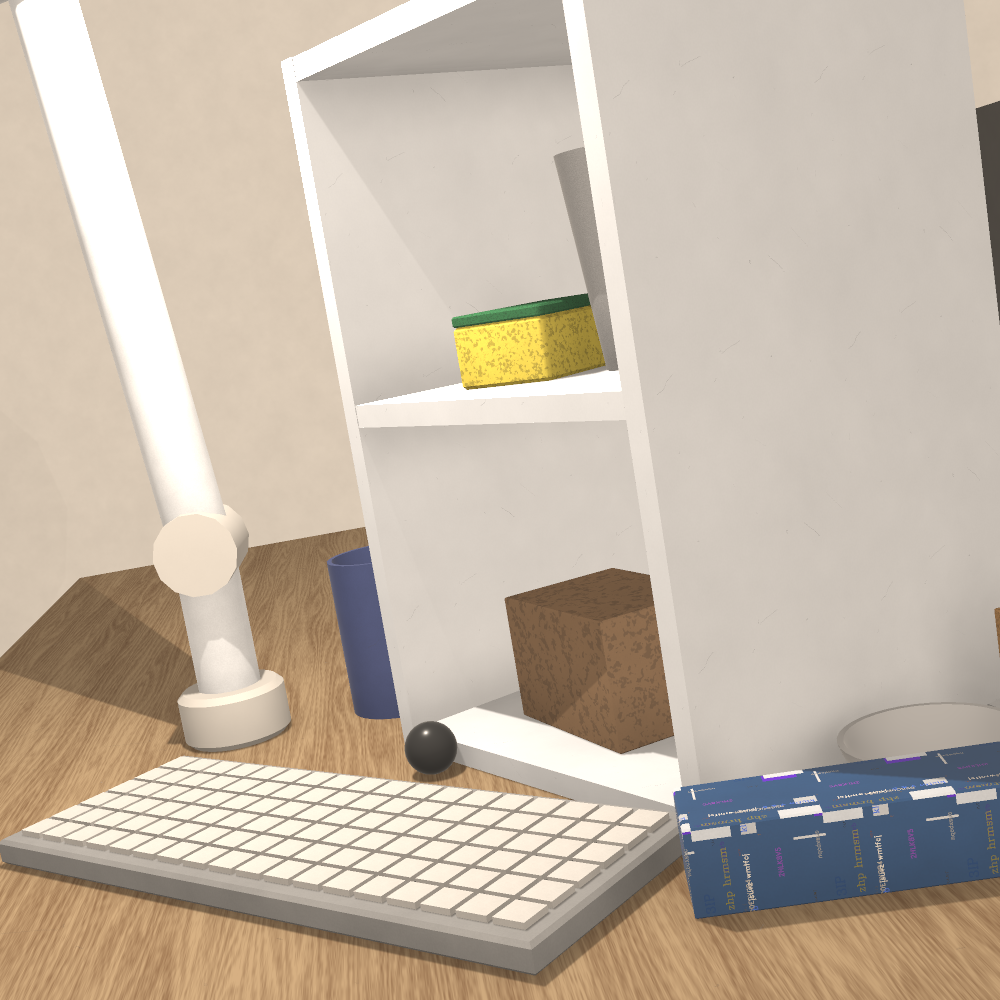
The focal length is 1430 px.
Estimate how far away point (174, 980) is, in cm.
59.6
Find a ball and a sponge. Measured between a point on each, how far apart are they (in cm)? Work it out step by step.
Ball: at (430, 747), depth ≈ 78.3 cm
Sponge: at (527, 342), depth ≈ 75.4 cm
Difference across the image ≈ 22.5 cm
Depth difference = 78.3 − 75.4 = 2.9 cm
Straight-line distance = √(difference across the image² + depth difference²) = √(22.5² + 2.9²) = 22.7 cm
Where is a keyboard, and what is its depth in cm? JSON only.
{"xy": [363, 855], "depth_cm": 65.0}
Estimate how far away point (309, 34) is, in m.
3.142
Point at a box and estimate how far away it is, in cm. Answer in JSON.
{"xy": [593, 659], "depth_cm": 74.2}
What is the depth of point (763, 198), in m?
0.652
